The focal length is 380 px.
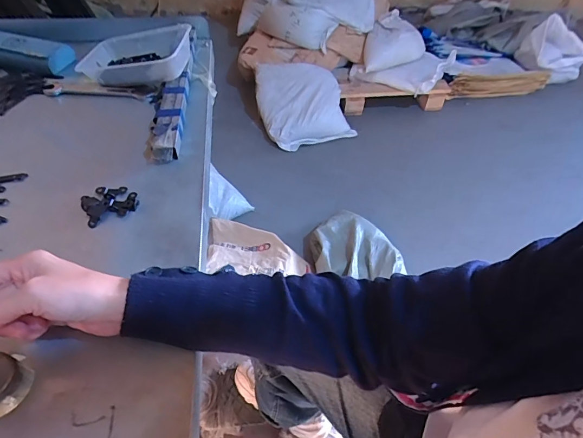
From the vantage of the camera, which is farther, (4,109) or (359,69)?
(359,69)

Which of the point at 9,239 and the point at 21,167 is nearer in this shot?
the point at 9,239

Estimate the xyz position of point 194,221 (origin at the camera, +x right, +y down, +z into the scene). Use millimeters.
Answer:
(-105, 3, 409)

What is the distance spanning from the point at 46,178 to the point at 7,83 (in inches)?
9.34

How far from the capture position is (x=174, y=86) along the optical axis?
0.543 m

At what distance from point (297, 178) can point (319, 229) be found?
1.553 feet

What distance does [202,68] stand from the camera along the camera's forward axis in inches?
24.57

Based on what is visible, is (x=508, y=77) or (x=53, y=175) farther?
(x=508, y=77)

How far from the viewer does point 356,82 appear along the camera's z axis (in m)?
2.037

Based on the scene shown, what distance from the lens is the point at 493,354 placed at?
0.248 m

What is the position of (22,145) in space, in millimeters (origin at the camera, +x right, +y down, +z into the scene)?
(-343, -94, 483)

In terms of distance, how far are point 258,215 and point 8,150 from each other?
43.06 inches

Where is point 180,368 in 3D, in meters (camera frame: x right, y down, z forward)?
(-0.090, 0.121, 0.307)

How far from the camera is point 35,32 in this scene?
65.0 centimetres

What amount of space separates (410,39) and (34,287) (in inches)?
93.36

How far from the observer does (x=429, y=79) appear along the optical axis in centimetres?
205.8

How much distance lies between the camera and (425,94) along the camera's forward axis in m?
2.099

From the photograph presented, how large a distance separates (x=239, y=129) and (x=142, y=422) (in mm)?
1627

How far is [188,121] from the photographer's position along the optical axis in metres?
0.525

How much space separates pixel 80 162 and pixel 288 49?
1.730m

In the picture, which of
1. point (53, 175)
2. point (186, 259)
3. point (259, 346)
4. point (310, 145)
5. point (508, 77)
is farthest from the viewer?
point (508, 77)

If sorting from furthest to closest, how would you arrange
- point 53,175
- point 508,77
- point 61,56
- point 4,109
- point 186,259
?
1. point 508,77
2. point 61,56
3. point 4,109
4. point 53,175
5. point 186,259

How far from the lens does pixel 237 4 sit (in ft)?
8.465
